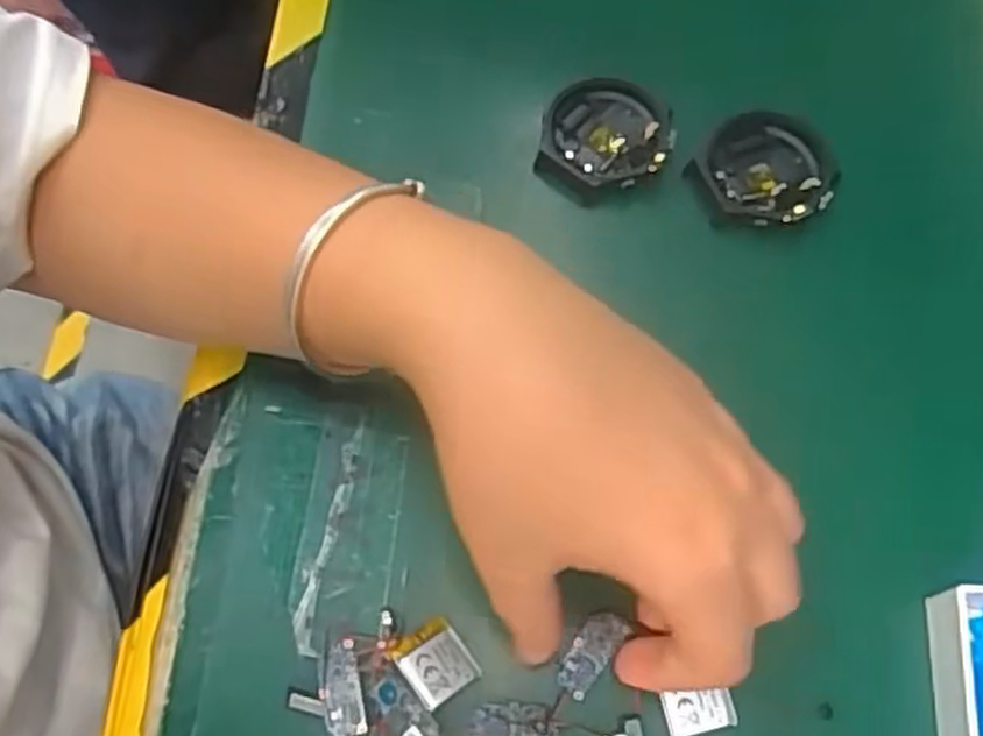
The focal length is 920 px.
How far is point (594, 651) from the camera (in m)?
0.29
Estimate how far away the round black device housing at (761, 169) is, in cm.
35.2
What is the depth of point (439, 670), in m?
0.28
